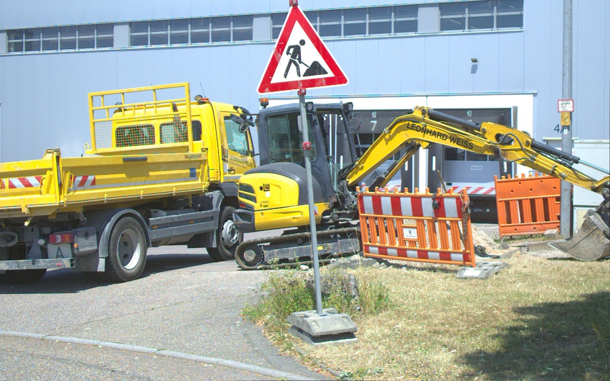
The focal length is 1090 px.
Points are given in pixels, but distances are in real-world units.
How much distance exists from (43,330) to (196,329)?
6.28 feet

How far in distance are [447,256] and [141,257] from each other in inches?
187

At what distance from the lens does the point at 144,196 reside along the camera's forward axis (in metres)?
16.1

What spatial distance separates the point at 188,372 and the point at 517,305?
371cm

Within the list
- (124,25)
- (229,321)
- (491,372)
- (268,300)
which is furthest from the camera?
(124,25)

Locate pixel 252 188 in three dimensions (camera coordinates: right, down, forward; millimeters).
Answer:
(-798, 33, 17019)

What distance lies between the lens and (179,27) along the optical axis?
48740 millimetres

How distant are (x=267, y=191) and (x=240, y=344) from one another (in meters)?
6.81

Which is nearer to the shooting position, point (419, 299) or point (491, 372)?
point (491, 372)

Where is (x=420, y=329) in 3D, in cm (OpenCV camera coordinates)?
(106, 127, 979)

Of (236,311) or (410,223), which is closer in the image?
(236,311)

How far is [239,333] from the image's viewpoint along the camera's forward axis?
10.8m

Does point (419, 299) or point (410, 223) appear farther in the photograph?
point (410, 223)

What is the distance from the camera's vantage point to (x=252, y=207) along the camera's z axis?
16519 mm

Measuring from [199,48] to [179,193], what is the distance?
31786 millimetres

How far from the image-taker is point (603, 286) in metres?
12.1

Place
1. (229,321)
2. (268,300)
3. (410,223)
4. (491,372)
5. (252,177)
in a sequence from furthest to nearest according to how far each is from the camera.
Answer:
(252,177), (410,223), (268,300), (229,321), (491,372)

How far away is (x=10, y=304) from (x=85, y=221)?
220 cm

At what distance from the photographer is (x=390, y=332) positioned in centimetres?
978

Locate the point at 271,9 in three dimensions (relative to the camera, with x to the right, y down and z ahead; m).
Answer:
(-1.36, -7.51, 46.30)

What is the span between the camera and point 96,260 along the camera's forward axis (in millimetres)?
15556

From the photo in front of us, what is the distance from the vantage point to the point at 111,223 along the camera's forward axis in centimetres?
1562

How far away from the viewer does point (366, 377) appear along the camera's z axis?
26.4 feet
